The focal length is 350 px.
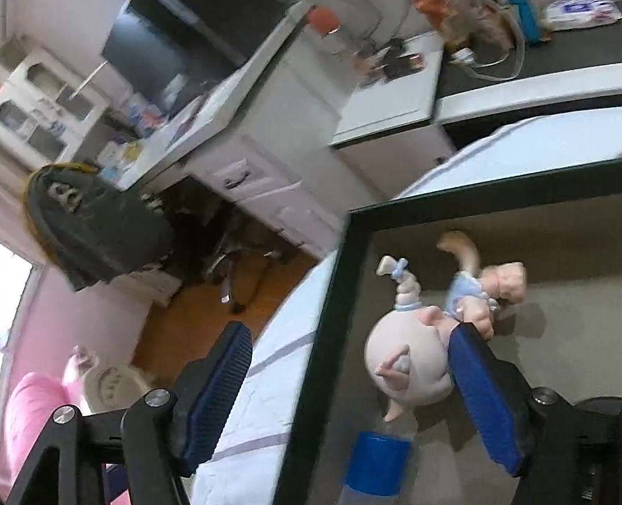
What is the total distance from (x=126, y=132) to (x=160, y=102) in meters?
0.56

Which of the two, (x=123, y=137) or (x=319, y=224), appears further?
(x=123, y=137)

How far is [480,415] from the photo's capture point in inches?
2.92

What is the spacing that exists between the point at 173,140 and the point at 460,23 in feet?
2.82

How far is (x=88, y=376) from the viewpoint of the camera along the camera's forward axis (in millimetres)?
1323

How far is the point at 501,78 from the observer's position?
608mm

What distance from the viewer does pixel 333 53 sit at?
2.736ft

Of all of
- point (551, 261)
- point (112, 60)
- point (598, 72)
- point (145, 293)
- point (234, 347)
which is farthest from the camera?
point (145, 293)

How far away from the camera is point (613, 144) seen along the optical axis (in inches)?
4.79

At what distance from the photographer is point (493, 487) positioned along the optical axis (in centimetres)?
10.3

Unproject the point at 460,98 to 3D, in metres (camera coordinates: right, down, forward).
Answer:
(0.328, -0.346, 0.676)

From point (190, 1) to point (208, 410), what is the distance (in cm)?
89.5

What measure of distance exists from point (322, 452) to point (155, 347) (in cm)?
227.4

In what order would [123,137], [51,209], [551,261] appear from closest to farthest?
[551,261]
[51,209]
[123,137]

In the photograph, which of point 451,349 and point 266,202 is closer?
point 451,349

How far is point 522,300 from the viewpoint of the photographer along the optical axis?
4.82 inches

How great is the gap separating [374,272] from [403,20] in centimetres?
94.5

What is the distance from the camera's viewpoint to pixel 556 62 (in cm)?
51.4

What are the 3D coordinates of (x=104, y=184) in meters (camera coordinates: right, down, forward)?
(-0.695, -0.216, 1.008)

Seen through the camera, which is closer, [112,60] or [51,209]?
[51,209]

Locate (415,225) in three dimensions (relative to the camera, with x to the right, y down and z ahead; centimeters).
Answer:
(4.6, -1.2, 14.8)

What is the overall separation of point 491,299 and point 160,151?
110.1cm

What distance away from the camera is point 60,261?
3.550 ft
